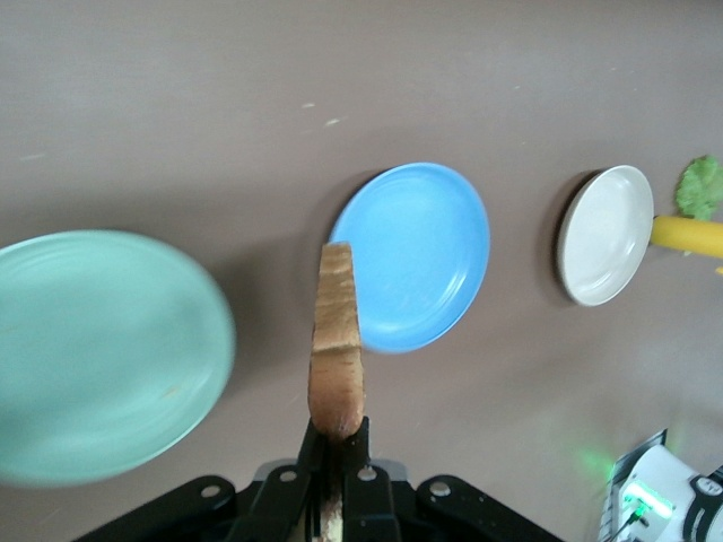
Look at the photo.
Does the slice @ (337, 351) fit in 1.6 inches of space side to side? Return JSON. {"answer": true}
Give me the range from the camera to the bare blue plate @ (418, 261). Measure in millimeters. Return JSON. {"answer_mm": 473}
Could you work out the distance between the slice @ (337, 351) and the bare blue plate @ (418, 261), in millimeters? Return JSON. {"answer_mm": 337}
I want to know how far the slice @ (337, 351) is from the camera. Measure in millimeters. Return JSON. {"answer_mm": 144}
